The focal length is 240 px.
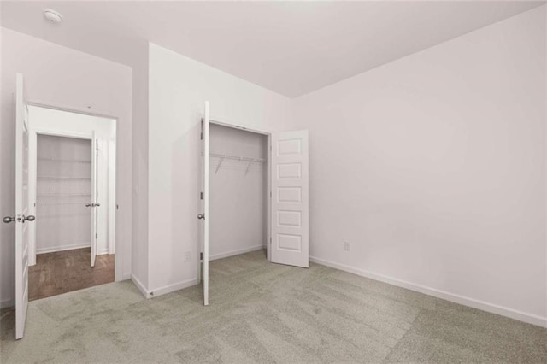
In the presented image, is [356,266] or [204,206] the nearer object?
[204,206]

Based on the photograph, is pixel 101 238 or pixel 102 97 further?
pixel 101 238

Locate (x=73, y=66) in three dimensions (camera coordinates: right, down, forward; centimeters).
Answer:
(-235, -137, 287)

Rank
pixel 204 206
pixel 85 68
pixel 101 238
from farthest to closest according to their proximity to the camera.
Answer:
1. pixel 101 238
2. pixel 85 68
3. pixel 204 206

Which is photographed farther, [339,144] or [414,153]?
[339,144]

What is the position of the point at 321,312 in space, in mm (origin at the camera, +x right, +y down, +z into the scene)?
(480, 1295, 2416)

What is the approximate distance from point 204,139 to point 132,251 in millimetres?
1954

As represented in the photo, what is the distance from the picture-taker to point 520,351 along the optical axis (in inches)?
73.8

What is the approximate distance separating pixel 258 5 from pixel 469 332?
3428 mm

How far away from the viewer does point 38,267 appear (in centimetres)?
374

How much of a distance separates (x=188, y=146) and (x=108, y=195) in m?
2.68

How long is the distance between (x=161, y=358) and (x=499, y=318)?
9.95 ft

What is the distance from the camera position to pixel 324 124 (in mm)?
3951

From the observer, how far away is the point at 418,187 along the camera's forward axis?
295cm

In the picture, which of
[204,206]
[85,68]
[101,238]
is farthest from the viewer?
[101,238]

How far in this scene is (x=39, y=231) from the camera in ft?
14.6

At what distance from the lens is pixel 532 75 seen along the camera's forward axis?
226 cm

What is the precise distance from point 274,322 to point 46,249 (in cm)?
479

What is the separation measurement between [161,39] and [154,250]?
93.7 inches

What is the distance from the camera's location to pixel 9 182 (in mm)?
2494

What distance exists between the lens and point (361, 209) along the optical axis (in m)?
3.46

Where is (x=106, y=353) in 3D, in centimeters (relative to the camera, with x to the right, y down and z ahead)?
(-125, 128, 181)

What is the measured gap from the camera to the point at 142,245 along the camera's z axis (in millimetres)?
2904
